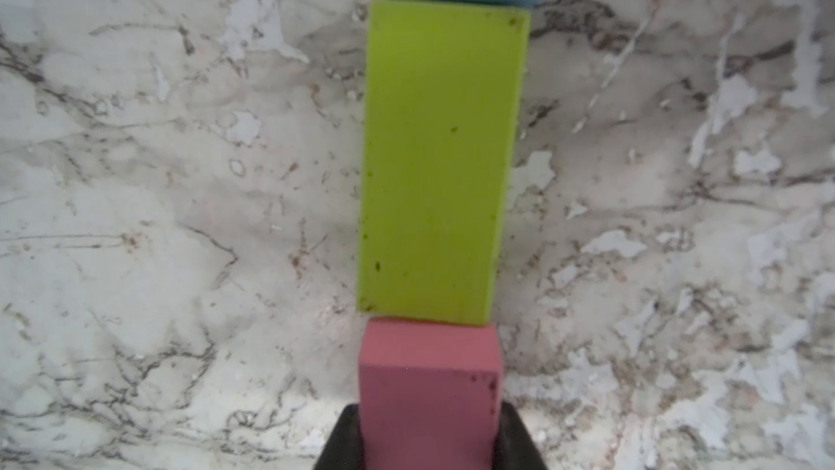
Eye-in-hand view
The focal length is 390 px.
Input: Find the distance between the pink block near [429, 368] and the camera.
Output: 77 millimetres.
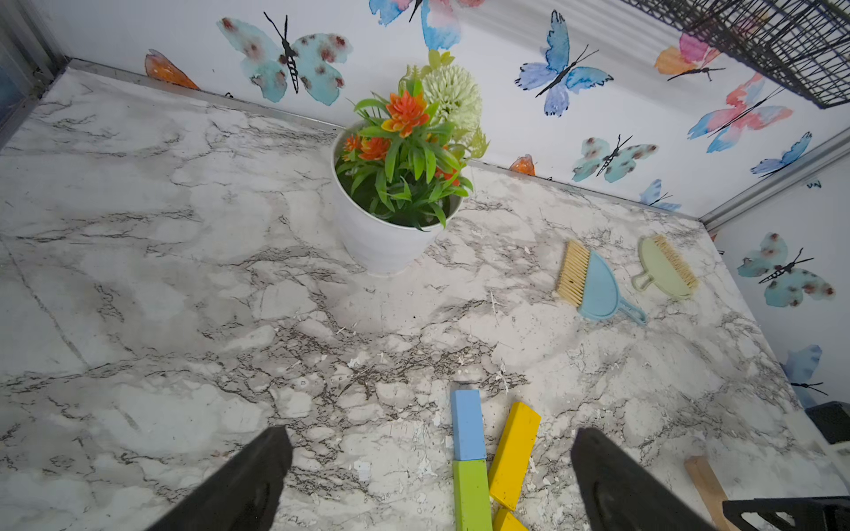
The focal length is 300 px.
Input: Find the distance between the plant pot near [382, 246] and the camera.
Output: 282 millimetres.
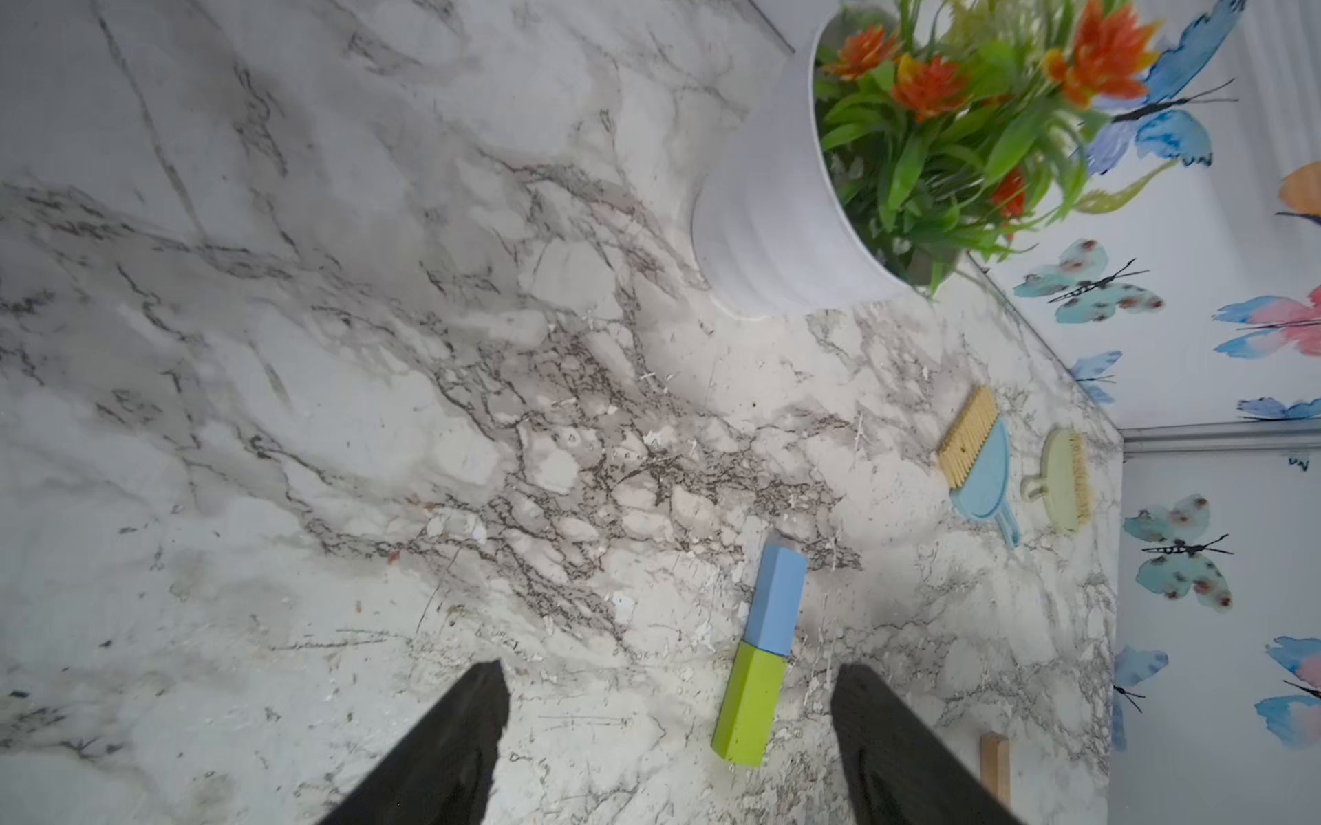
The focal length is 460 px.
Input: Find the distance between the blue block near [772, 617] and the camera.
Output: 290 millimetres.
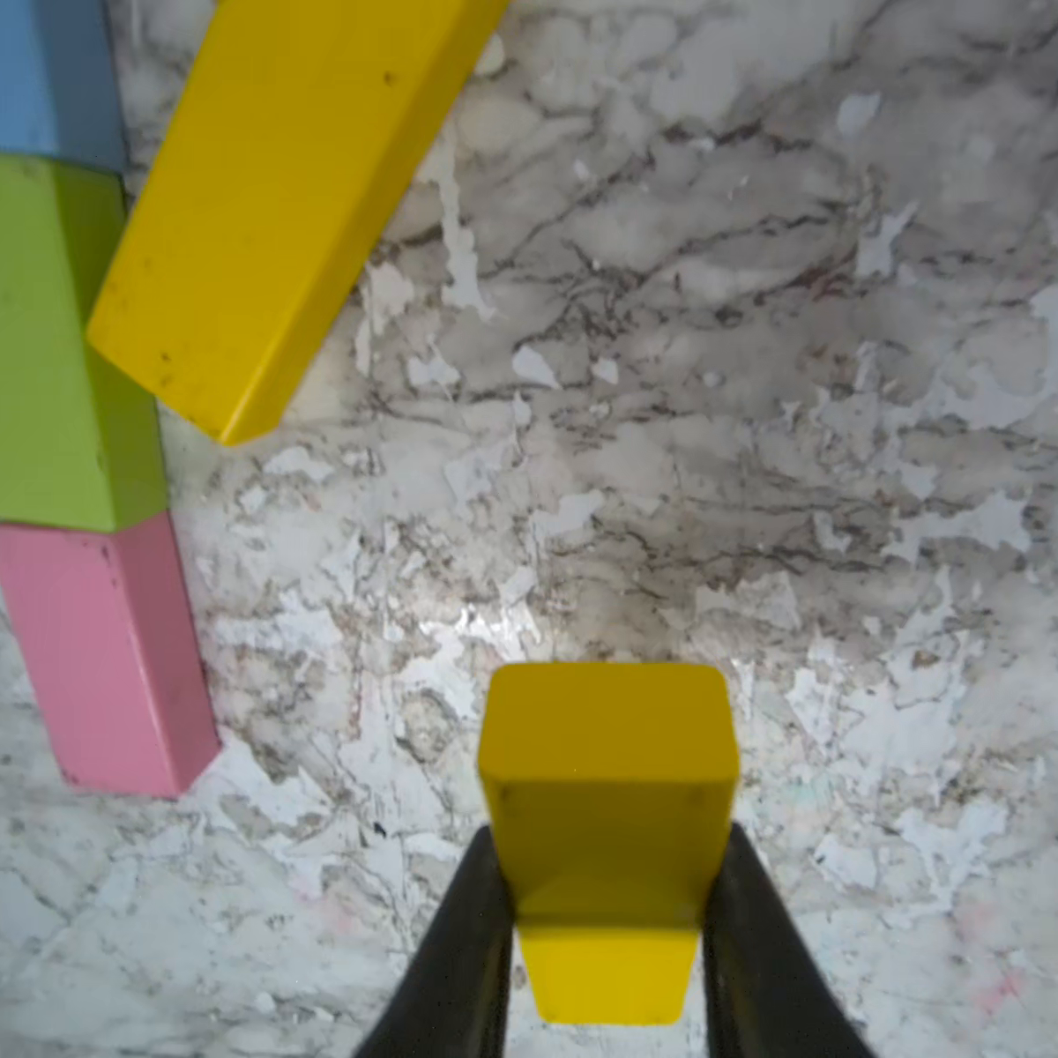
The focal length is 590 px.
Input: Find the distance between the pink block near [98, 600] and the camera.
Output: 120 millimetres.
